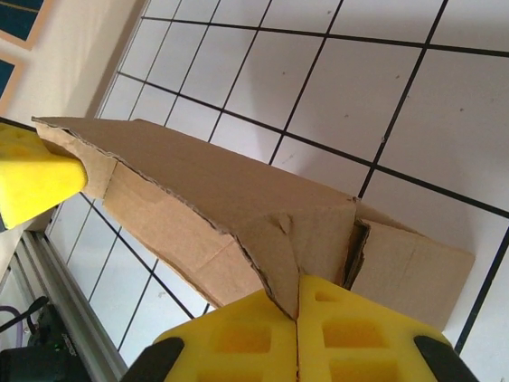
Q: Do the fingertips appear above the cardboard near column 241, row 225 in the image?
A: no
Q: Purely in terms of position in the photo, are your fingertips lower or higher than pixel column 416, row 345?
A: higher
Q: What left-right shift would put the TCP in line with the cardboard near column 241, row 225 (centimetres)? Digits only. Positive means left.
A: 1.1
